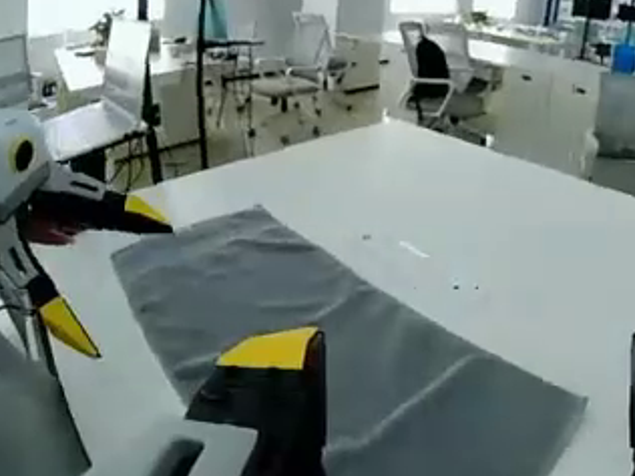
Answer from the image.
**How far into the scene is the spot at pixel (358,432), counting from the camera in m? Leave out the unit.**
0.445

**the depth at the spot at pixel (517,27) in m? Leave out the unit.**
4.788

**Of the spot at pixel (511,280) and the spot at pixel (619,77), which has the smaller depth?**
spot at pixel (511,280)

